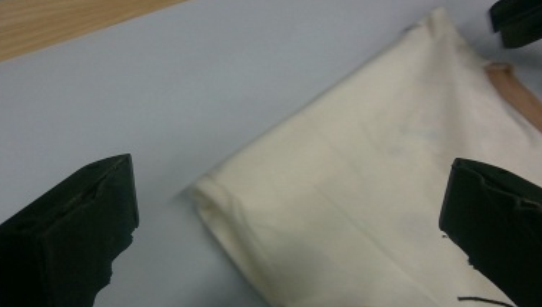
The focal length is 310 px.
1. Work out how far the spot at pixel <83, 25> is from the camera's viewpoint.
Looks like 0.243 m.
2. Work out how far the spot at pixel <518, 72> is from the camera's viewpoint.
Looks like 0.287 m.
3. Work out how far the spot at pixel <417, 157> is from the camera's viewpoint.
Looks like 0.202 m.
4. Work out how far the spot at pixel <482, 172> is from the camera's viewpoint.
Looks like 0.077 m.
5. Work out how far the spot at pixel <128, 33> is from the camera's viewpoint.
Looks like 0.216 m.
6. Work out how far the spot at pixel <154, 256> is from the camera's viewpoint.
Looks like 0.138 m.
